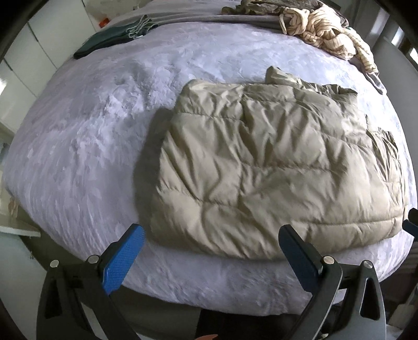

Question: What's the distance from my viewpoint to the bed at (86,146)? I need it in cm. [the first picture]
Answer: 26 cm

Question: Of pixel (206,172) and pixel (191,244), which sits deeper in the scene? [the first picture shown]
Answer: pixel (206,172)

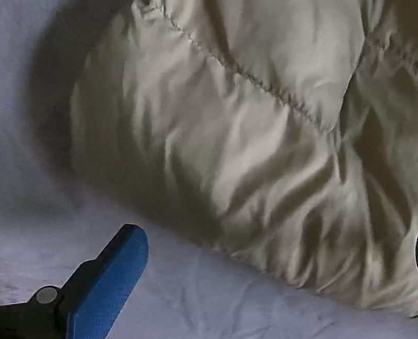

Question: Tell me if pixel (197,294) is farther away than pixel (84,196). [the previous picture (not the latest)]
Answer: nope

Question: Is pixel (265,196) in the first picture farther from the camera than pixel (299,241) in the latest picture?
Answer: yep

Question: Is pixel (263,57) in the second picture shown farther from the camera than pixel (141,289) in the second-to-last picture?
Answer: nope

